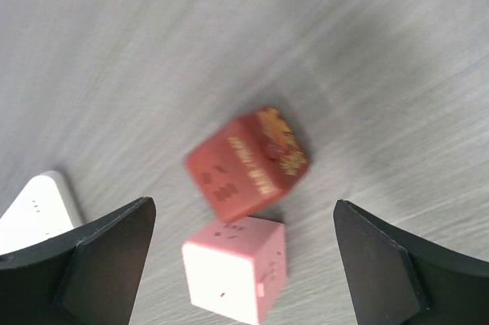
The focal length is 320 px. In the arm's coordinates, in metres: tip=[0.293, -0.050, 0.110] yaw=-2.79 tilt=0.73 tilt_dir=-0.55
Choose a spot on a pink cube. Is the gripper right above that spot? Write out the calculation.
Pink cube: pixel (234, 261)
Spot straight below the gripper: (281, 175)
Offset right in the image ≈ -0.029 m
Offset up in the image ≈ -0.066 m
Image right, in the arm's axes = (cos(yaw), sin(yaw)) = (cos(-2.79), sin(-2.79)) = (-0.939, -0.344)
Image up, in the arm's axes = (-sin(yaw), cos(yaw)) = (0.344, -0.939)
Move = offset right × image right + offset up × image up = -0.029 × (-0.939, -0.344) + (-0.066) × (0.344, -0.939) = (0.005, 0.072) m
New position = tip + move = (0.293, -0.050) + (0.005, 0.072) = (0.298, 0.022) m
Length of the move = √(0.005² + 0.072²) = 0.072 m
Lined up (within 0.02 m)? 0.072 ≥ 0.02, so no
